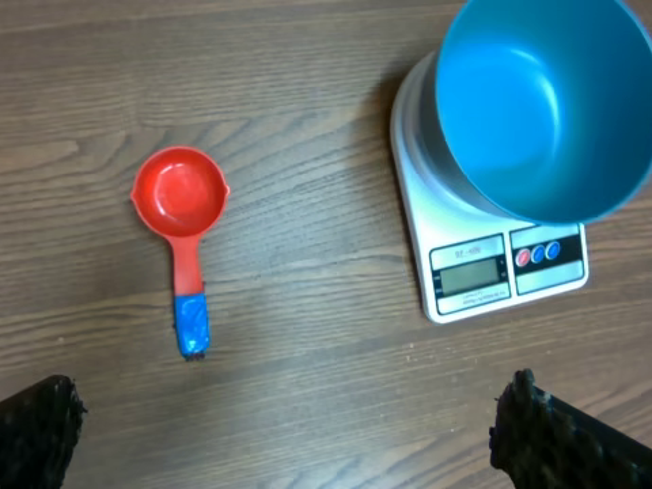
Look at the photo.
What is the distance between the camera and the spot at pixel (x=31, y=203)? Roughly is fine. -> 12 in.
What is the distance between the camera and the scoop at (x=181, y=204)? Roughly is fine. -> 12 in.
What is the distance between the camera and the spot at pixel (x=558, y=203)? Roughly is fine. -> 13 in.
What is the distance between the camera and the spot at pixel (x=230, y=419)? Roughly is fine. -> 13 in.
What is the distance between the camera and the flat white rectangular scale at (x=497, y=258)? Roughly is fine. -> 15 in.
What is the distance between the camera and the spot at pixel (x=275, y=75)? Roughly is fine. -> 14 in.
